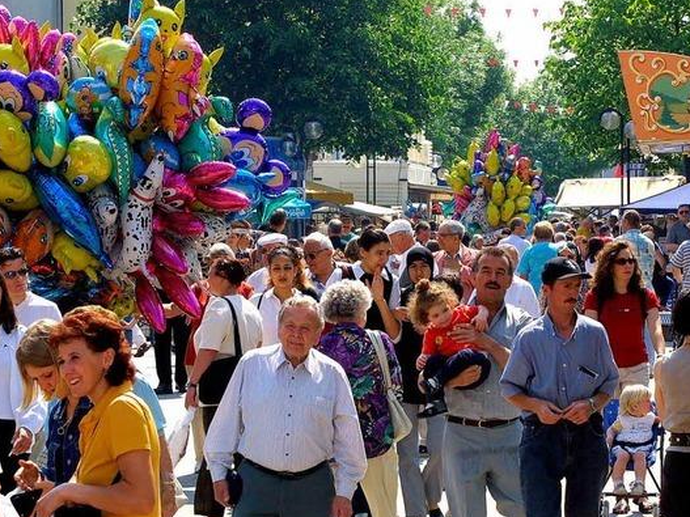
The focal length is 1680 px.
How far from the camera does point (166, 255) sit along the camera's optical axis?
12.6 m

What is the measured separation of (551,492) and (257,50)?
41999mm

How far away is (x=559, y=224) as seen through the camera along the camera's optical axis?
2764 cm

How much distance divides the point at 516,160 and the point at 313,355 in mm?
25754

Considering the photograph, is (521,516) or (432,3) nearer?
(521,516)

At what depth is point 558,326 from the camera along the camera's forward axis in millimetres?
8313

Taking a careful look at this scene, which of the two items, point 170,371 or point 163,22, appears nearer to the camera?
point 163,22

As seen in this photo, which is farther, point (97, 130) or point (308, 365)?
point (97, 130)

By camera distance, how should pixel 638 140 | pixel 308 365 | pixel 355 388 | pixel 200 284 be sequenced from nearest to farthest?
1. pixel 308 365
2. pixel 355 388
3. pixel 200 284
4. pixel 638 140

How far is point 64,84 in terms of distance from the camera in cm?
1244

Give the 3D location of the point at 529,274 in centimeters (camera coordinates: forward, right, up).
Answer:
(1660, 183, -16)

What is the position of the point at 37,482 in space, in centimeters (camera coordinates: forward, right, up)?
(615, -113, -82)

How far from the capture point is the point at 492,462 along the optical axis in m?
8.94

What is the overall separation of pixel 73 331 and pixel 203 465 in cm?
504

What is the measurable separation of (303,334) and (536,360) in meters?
1.35

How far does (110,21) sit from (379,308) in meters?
38.0

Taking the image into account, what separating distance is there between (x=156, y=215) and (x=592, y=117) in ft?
148

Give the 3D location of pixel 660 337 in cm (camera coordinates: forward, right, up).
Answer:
(1178, 222, -55)

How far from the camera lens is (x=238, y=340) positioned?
11.4m

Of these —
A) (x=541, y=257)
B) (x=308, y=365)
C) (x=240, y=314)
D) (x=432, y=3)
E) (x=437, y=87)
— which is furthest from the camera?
(x=432, y=3)

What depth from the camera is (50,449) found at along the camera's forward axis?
6415 millimetres

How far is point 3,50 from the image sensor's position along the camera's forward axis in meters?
12.2

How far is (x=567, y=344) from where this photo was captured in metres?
8.26
